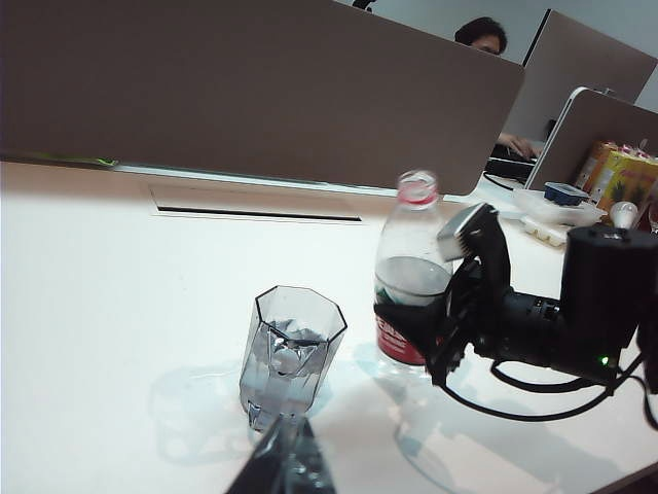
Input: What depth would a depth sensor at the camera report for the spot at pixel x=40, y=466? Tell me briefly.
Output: Approximately 0.329 metres.
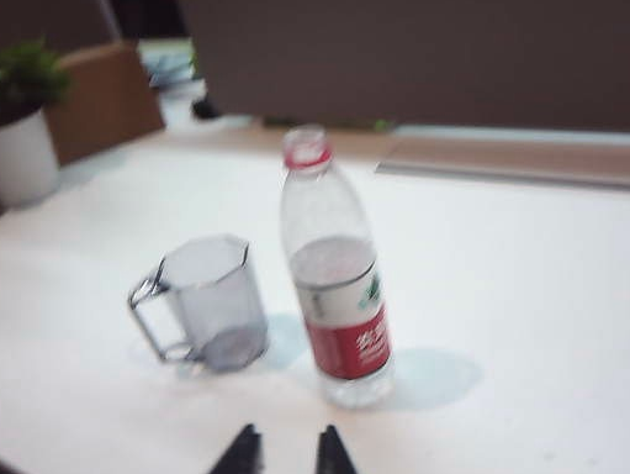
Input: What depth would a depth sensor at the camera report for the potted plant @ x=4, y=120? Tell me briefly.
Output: Approximately 0.912 metres.
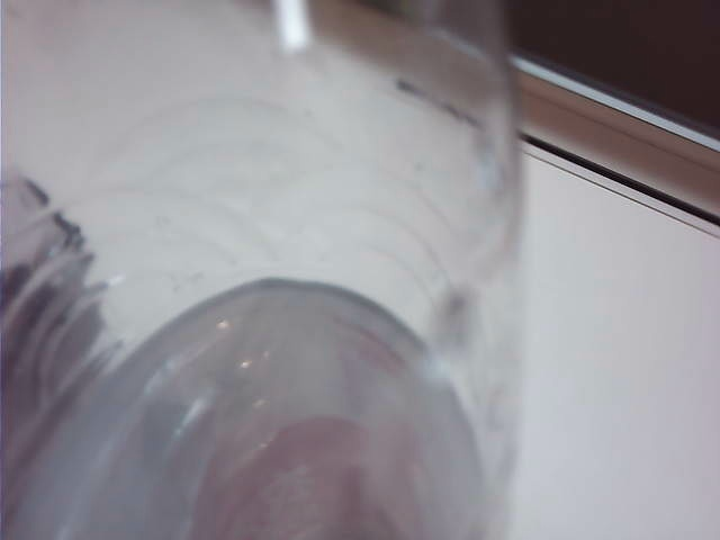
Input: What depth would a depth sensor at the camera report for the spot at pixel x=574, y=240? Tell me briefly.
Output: Approximately 0.344 metres.
